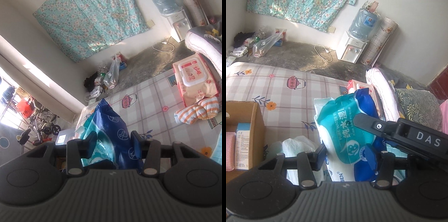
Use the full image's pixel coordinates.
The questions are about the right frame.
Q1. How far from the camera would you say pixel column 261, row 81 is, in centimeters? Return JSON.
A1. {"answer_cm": 41.9}

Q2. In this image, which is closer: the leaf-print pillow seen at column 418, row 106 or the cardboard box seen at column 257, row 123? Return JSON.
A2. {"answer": "cardboard box"}

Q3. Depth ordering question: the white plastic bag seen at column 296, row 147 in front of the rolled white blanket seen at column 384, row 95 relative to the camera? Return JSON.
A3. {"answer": true}

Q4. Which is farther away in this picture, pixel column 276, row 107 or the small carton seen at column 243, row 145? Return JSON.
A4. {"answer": "pixel column 276, row 107"}

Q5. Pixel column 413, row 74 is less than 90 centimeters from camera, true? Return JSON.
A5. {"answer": false}

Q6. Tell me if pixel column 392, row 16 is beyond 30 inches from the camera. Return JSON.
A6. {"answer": true}

